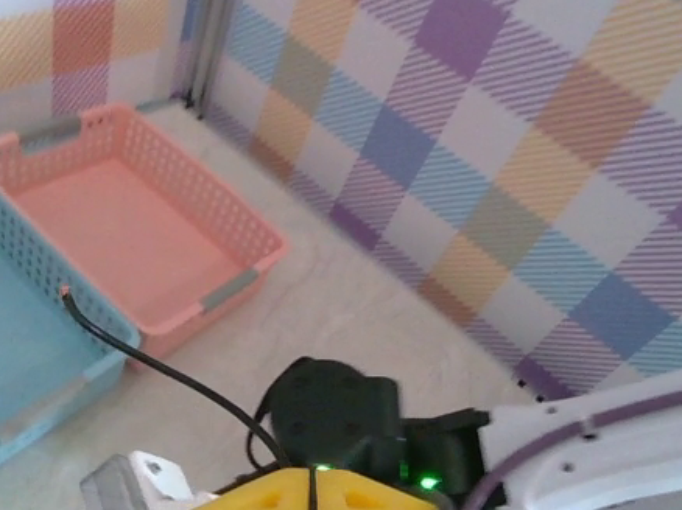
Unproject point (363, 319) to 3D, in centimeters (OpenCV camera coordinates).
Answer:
(2.7, 8.0, 76.0)

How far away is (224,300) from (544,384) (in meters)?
0.479

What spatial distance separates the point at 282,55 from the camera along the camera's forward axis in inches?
34.31

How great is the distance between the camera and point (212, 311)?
0.632 m

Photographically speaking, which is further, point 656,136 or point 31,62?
point 31,62

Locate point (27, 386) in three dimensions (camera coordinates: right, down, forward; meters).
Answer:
(-0.289, 0.121, 0.544)

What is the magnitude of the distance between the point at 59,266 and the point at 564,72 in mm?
555

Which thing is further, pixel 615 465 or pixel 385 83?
pixel 385 83

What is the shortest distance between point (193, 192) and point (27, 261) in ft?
0.696

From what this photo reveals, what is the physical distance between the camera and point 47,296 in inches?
23.56

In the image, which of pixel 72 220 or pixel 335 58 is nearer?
pixel 72 220

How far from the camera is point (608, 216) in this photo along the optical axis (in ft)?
2.320

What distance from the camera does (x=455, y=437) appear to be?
14.41 inches

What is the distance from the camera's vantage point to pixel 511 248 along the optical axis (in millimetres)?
793

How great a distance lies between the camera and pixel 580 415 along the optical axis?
34.0 cm

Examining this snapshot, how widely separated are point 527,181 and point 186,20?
1.725ft

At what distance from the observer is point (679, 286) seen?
694 mm
